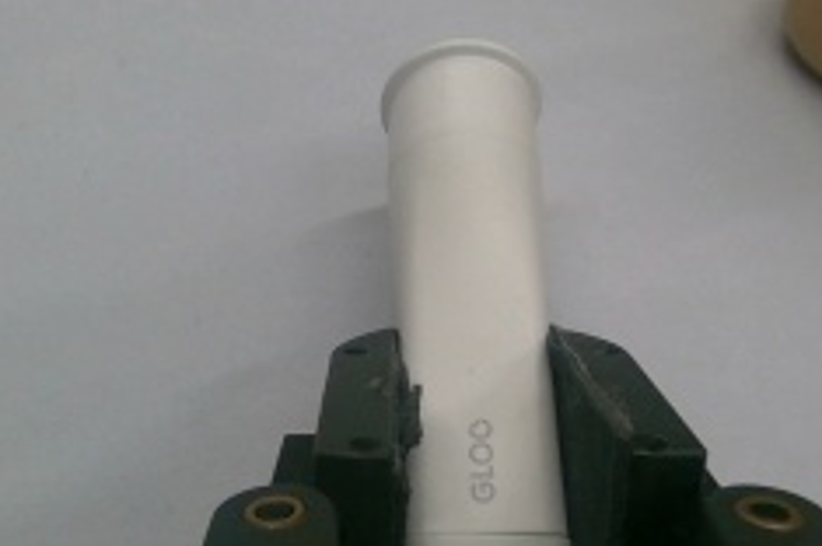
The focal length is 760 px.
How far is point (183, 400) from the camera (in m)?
0.121
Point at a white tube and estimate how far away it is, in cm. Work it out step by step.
Position in the image: (473, 334)
Opposite edges: (402, 350), (542, 344)
Span in pixels = √((542 - 402)² + (350 - 344)²) = 140 px
True span ≈ 1.6 cm
Depth = focal length · true span / span in pixels = 760 · 1.6 / 140 = 8.7 cm
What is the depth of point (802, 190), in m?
0.158
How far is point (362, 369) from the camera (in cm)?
8.6
